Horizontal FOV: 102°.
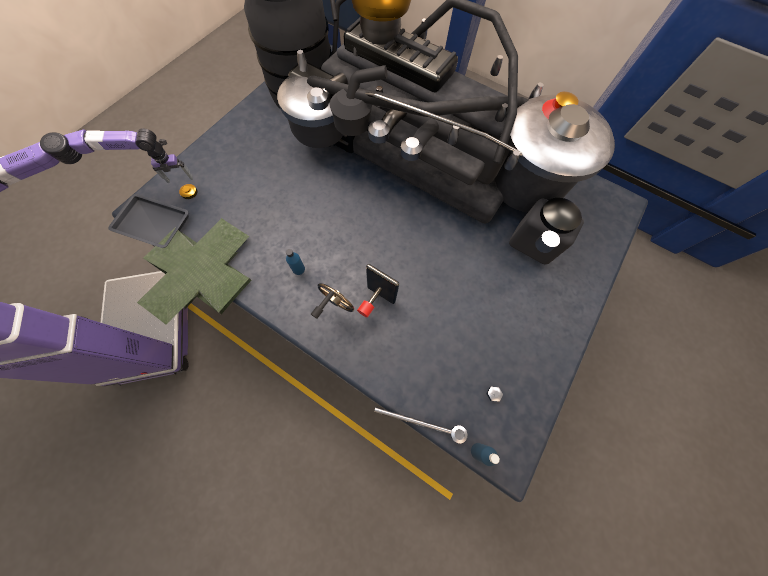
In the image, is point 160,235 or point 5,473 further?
point 5,473

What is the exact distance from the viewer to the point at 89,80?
287.3 centimetres

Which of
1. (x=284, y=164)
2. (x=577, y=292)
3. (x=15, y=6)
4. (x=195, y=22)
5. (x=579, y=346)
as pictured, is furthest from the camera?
(x=195, y=22)

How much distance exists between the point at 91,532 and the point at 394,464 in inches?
74.46

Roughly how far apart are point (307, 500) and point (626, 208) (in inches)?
104.10

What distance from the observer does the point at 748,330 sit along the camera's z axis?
249.9cm

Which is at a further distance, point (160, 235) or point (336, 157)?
point (336, 157)

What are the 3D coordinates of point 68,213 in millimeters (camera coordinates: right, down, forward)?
(-2693, -636, 2675)

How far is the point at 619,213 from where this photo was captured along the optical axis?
1816mm

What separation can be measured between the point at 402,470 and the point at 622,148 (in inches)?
110.13

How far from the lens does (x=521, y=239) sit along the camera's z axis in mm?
1603

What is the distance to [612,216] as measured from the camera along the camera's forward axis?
5.929 ft

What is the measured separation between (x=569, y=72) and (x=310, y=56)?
8.543 ft

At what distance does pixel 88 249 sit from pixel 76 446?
1.50 metres

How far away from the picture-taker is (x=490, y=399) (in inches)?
56.09

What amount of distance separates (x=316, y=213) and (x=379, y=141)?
53.0cm

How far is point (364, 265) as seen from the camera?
165.1 centimetres

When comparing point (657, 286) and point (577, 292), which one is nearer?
point (577, 292)

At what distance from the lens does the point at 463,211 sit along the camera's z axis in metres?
1.75

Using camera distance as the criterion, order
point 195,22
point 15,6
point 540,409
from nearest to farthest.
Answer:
1. point 540,409
2. point 15,6
3. point 195,22

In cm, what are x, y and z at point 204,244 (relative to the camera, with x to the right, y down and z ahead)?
(-93.4, -22.6, 163.1)

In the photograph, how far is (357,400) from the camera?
7.299 ft

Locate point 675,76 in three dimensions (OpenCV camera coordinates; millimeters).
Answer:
(1726, -1252, 1856)
